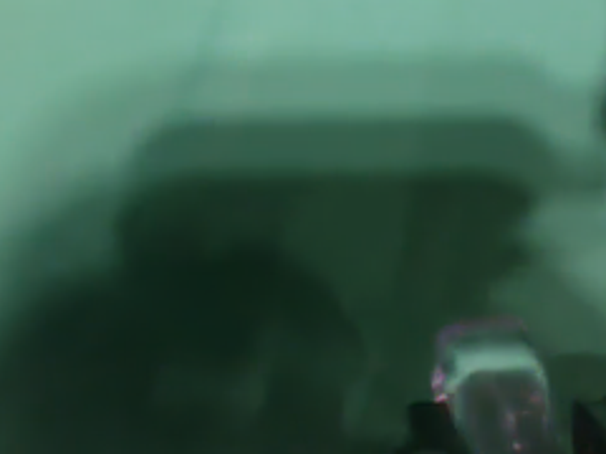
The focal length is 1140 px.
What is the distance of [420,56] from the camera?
269 millimetres

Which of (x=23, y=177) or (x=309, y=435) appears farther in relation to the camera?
(x=309, y=435)

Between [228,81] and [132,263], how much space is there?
1.90 inches

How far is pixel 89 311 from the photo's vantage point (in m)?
0.270

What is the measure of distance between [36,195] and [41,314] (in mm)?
28

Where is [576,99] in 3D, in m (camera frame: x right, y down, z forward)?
(0.067, -0.031, 0.276)

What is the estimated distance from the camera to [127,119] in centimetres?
26.2

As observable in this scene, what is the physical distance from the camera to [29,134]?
10.24 inches

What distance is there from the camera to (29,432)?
27.4 centimetres

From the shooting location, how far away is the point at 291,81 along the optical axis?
0.872ft

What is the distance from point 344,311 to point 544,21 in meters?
0.085

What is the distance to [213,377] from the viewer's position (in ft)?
0.912

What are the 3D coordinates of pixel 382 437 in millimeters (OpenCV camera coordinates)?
(20, 52, 287)

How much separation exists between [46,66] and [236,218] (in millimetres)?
56

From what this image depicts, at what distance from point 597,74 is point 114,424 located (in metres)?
0.144

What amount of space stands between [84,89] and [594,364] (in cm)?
14.4

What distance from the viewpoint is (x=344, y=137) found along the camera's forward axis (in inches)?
10.64

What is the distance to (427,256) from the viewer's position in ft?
0.915

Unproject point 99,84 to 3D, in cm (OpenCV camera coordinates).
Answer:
(-4.6, -3.3, 26.0)
